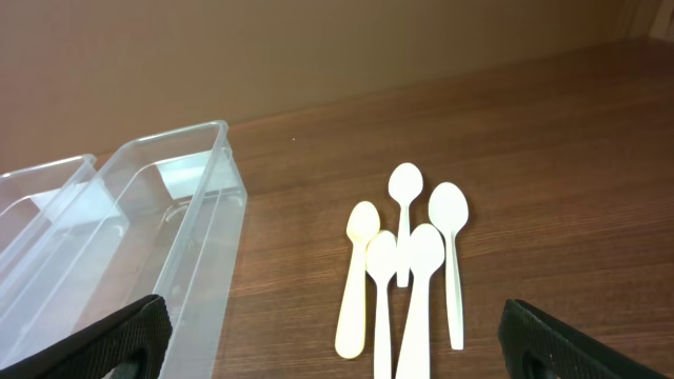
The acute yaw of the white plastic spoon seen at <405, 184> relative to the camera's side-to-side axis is 73 deg.
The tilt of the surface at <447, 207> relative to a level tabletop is 12 deg.
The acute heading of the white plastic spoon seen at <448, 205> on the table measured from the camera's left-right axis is 85 deg.
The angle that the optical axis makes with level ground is 37 deg.
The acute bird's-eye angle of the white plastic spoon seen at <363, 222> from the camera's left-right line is 78 deg.
